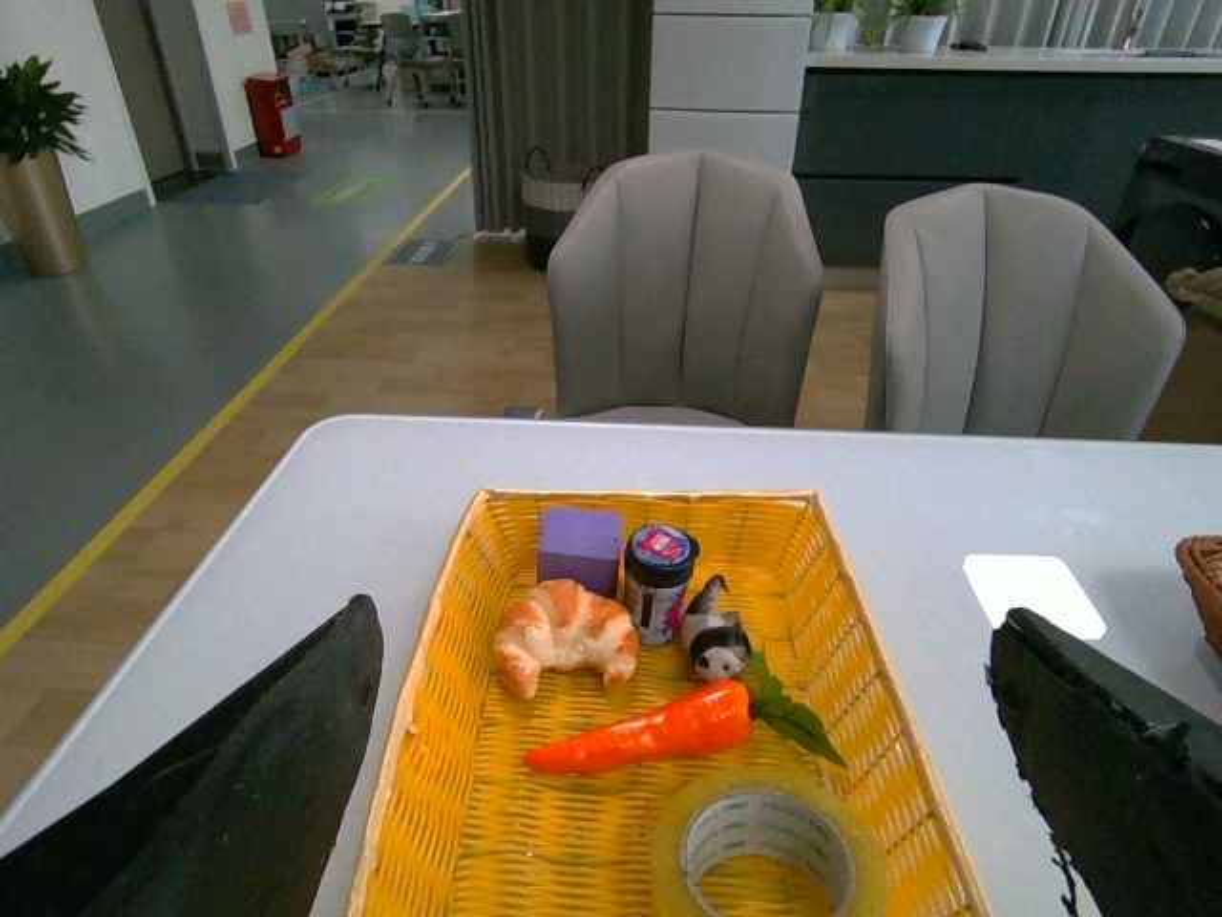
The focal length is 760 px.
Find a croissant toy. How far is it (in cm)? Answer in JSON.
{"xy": [562, 629], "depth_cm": 50.9}
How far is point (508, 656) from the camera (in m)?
0.495
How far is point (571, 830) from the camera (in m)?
0.430
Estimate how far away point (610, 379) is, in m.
1.364
